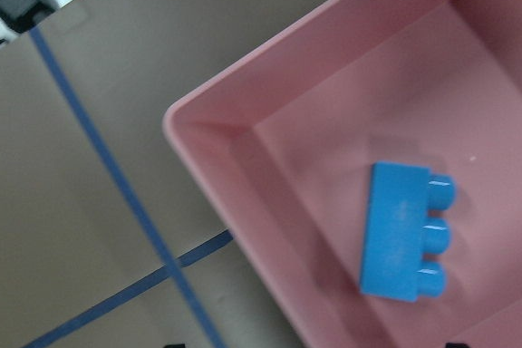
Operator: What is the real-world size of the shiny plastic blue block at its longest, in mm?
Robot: 94mm
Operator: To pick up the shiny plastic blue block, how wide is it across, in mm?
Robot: 60mm
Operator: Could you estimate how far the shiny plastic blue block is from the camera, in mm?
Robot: 294mm
